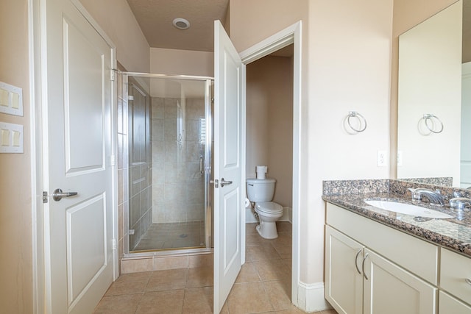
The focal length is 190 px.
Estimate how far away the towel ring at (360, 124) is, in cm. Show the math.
Opposite edges: (355, 111), (355, 133)
Actual size ~ 16.3 cm
Size in the image = 133 - 111 = 22 px
Distance from the camera = focal length * actual size / size in the image = 190 * 16.3 / 22 = 140.8 cm
